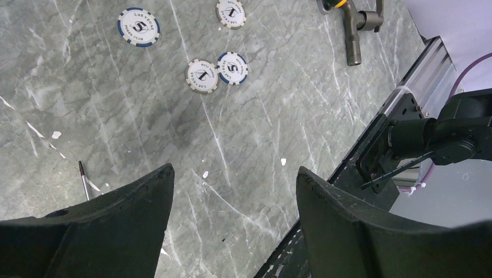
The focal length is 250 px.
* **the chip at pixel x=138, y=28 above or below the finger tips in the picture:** Above.
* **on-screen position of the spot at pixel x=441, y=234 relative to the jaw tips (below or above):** Below.
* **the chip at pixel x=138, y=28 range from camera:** 25 cm.
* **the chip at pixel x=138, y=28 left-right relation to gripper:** Left.
